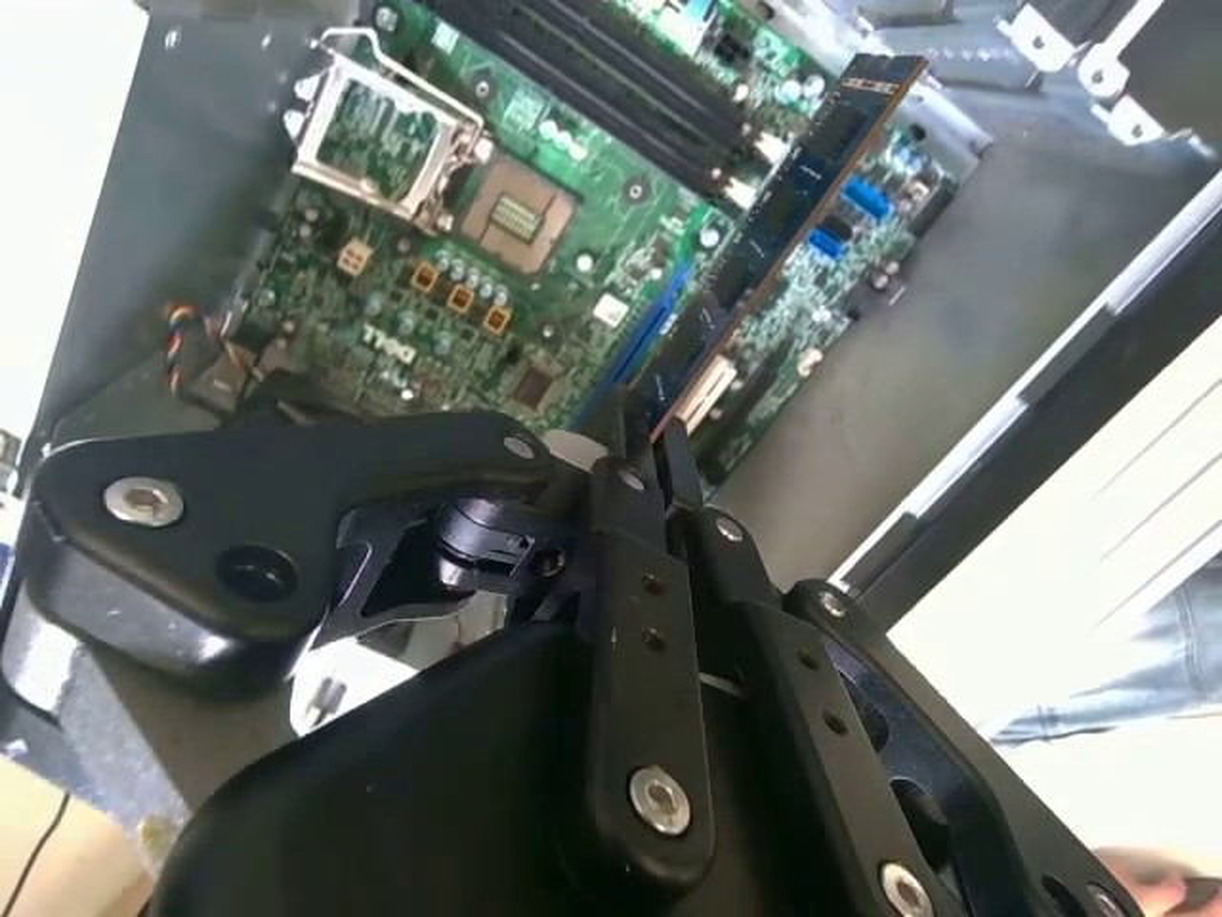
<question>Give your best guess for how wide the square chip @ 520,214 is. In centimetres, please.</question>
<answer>About 4.0 centimetres.</answer>
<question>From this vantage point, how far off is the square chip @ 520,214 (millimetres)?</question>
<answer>It's 330 millimetres away.</answer>
